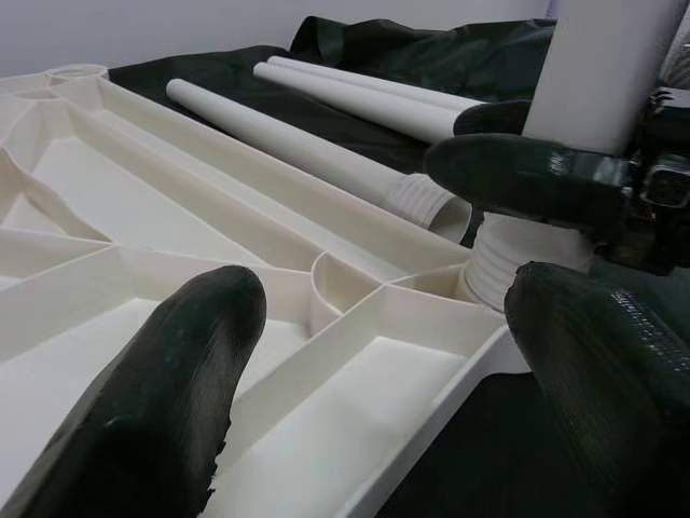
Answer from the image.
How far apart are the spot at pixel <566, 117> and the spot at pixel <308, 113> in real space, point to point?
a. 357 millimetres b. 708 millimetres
a
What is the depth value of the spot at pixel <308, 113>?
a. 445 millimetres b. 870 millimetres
a
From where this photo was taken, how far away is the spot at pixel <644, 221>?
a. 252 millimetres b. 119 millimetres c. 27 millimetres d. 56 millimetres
b
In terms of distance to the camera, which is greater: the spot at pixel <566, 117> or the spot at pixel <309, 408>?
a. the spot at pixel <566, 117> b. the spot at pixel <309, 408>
b
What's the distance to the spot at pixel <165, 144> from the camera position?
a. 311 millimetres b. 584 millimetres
a
